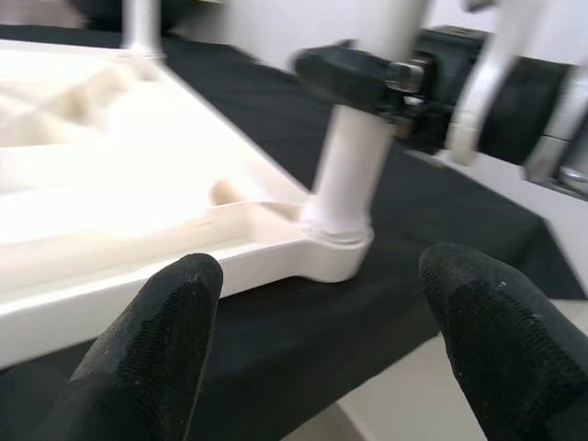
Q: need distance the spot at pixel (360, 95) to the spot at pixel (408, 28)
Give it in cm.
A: 4.0 cm or so.
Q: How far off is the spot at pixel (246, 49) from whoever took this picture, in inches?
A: Depth: 33.0 in.
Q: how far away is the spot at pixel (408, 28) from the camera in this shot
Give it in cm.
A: About 18.9 cm.
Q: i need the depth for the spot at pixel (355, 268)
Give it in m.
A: Estimated at 0.287 m.
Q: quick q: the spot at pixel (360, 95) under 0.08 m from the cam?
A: No.
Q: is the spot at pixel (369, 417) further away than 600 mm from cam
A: Yes.
